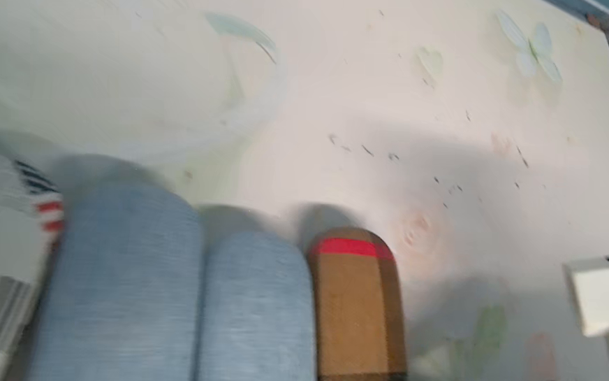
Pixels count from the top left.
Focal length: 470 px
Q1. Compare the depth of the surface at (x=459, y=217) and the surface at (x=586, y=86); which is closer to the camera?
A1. The surface at (x=459, y=217)

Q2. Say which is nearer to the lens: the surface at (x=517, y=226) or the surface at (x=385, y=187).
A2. The surface at (x=385, y=187)

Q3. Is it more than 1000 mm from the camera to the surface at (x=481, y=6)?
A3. No

